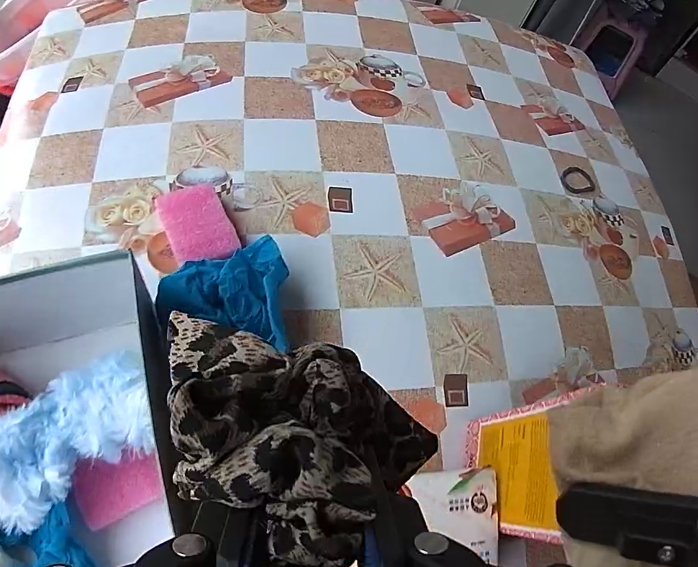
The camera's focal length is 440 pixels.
1. Let me know the depth of point x=373, y=489.
Options: 0.087 m | 0.507 m | 0.157 m | 0.282 m
0.087 m
2. How far from the camera would you say point x=247, y=554 is?
Options: 0.036 m | 0.071 m | 0.018 m
0.071 m
3. Check which of point x=585, y=400 and point x=331, y=534 is farther from the camera.
Options: point x=585, y=400 | point x=331, y=534
point x=585, y=400
